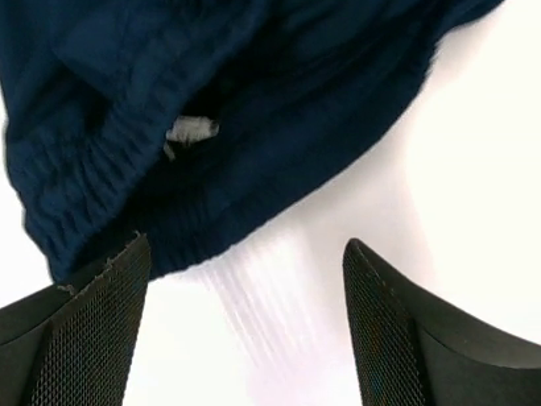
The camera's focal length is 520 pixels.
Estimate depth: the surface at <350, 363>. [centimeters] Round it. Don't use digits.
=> twenty-six centimetres
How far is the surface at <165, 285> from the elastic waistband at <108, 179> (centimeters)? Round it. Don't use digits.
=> eight centimetres
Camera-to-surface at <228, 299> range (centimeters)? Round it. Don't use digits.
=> twenty-five centimetres
